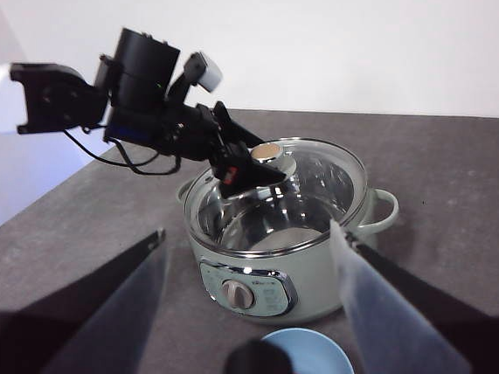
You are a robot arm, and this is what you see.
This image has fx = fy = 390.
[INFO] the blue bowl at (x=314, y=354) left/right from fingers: Right by 7 cm
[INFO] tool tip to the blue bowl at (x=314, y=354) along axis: 21 cm
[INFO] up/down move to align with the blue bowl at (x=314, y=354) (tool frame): Down by 27 cm
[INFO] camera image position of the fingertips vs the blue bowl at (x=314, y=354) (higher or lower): Higher
